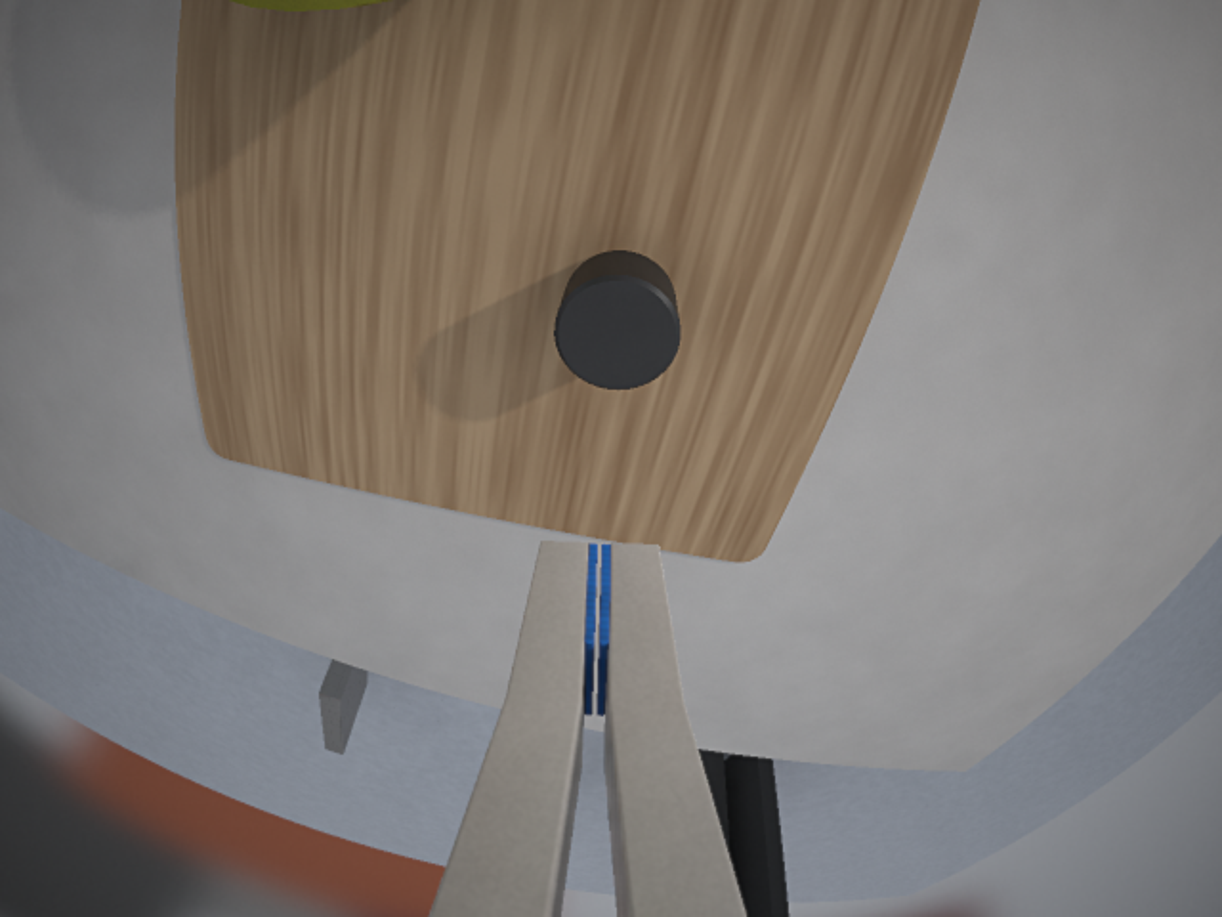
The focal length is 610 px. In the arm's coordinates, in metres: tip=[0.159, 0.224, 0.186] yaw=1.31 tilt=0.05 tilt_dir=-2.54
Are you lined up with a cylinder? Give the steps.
Cylinder: pixel (617, 321)
Spot straight below the gripper: (617, 343)
Error right in the image ≈ 0.000 m
Error up in the image ≈ 0.007 m
Image right, in the arm's axes = (cos(yaw), sin(yaw)) = (cos(1.31), sin(1.31)) = (0.258, 0.966)
Image up, in the arm's axes = (-sin(yaw), cos(yaw)) = (-0.966, 0.258)
Move = error right × image right + error up × image up = 0.000 × (0.258, 0.966) + 0.007 × (-0.966, 0.258) = (-0.007, 0.002) m
New position = tip + move = (0.159, 0.224) + (-0.007, 0.002) = (0.152, 0.226) m
Length of the move = √((-0.007)² + 0.002²) = 0.007 m
Lined up (within 0.02 m)? 0.007 < 0.02, so yes
